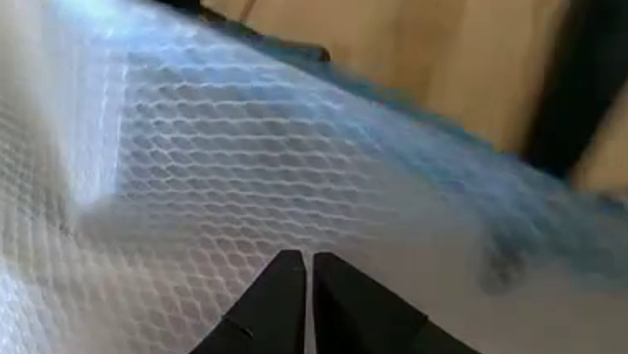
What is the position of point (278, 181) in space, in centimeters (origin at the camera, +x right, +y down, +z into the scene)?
(-0.8, 0.1, 12.3)

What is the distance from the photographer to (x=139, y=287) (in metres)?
0.142

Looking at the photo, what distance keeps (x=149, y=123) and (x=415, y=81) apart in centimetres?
14.0

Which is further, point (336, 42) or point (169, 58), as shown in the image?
point (336, 42)

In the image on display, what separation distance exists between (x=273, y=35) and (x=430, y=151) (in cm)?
17.5

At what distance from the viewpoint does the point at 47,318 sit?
15.1 centimetres

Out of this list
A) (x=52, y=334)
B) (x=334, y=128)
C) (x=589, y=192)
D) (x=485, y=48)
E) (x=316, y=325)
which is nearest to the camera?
(x=316, y=325)

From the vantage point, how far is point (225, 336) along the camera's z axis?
6.6 centimetres

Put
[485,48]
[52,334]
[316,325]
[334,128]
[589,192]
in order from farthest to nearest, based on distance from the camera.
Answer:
[485,48]
[589,192]
[52,334]
[334,128]
[316,325]

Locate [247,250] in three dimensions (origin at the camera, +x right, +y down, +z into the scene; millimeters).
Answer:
(-17, 18, 131)

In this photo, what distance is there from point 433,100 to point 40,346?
6.79 inches

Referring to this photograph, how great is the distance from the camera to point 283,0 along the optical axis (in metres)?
0.280

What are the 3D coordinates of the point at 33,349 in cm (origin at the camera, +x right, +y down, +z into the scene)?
(-8.4, 5.2, 15.1)

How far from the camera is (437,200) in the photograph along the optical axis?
0.113m

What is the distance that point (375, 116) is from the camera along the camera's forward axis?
4.37 inches

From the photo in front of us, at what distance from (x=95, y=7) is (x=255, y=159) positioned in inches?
1.99

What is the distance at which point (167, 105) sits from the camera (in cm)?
12.2

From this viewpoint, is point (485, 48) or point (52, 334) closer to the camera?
point (52, 334)

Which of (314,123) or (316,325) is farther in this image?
(314,123)

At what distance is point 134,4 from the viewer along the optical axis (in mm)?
115

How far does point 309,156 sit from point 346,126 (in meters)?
0.011

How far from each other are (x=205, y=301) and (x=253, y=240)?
0.070ft

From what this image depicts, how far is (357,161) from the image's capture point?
0.115 metres
